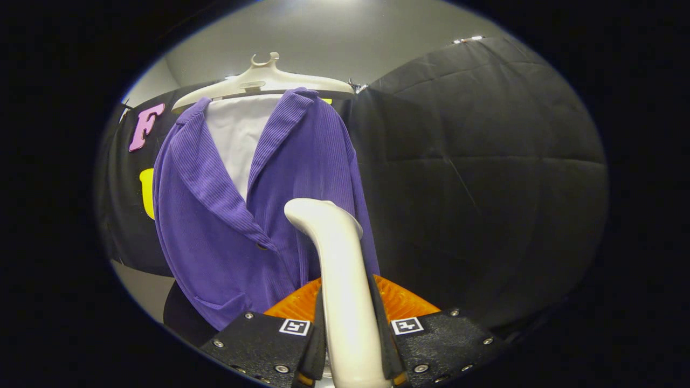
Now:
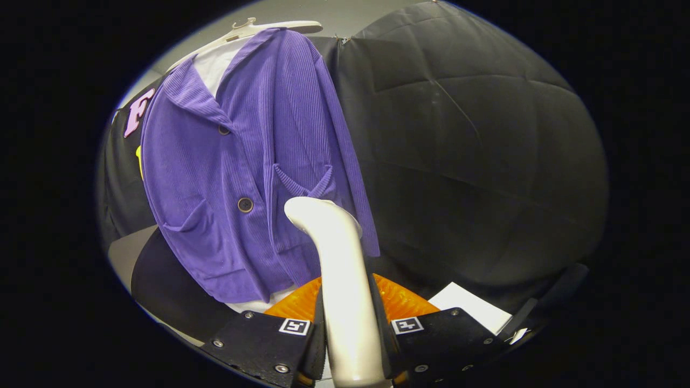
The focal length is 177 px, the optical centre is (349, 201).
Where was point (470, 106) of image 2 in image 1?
[478, 189]
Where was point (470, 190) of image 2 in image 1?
[466, 265]
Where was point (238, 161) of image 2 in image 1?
[277, 274]
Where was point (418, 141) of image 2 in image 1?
[423, 218]
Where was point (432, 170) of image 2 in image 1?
[433, 246]
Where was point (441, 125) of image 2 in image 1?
[447, 206]
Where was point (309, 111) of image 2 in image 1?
hidden
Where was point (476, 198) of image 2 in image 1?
[471, 271]
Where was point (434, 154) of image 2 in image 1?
[437, 232]
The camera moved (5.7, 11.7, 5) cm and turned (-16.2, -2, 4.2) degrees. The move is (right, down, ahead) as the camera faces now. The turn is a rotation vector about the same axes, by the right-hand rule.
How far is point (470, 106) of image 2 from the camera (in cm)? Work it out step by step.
In image 1: (478, 189)
Lens distortion: too large to triangulate
Depth ≈ 33.1 cm
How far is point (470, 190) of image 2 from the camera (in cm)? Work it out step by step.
In image 1: (466, 265)
Lens distortion: too large to triangulate
Depth ≈ 43.6 cm
